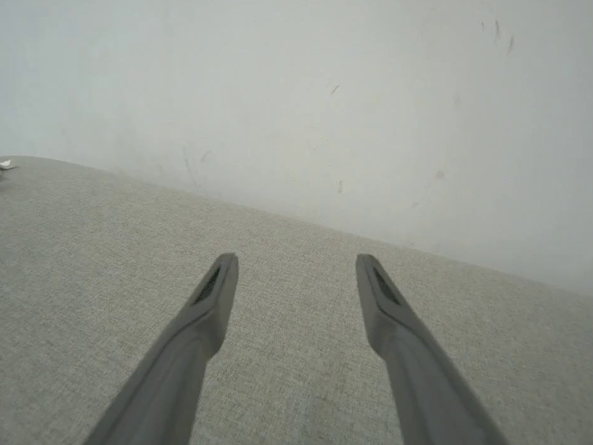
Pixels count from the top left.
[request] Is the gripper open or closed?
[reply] The gripper is open, with a gap between its two fingers.
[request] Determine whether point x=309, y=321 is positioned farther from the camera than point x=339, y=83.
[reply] Nope
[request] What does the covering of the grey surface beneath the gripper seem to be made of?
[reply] woven fabric
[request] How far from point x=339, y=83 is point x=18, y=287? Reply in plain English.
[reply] Straight line: 14.7 in.
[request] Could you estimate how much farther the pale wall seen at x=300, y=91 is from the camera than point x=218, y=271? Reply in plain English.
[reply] By about 12.4 in.
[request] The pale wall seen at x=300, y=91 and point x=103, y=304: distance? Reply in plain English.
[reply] It's about 13.3 in.
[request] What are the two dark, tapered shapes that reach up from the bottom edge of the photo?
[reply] the gripper's fingers
